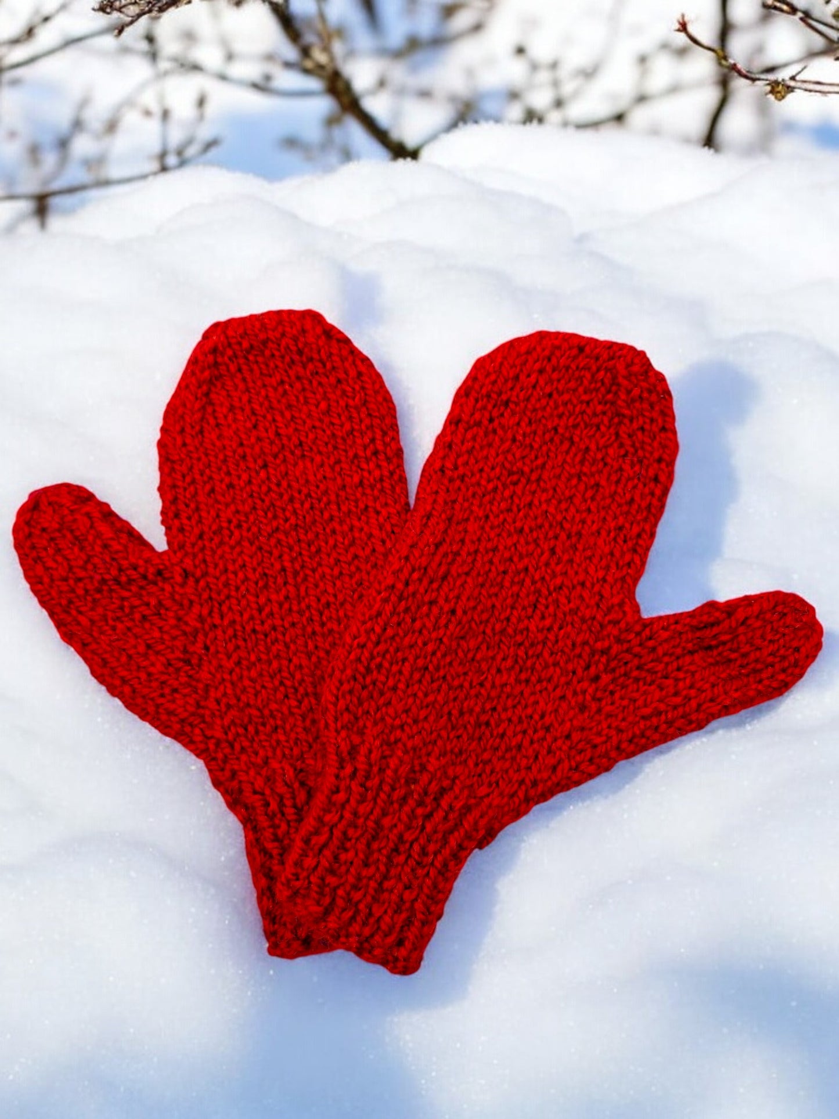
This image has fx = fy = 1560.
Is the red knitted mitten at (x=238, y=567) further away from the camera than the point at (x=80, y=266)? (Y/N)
N
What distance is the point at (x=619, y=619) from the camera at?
58.9 centimeters
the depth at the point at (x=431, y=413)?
65.0 centimeters
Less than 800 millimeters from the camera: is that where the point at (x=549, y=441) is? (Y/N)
Y
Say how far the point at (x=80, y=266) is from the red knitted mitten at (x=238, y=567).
18.1 centimeters
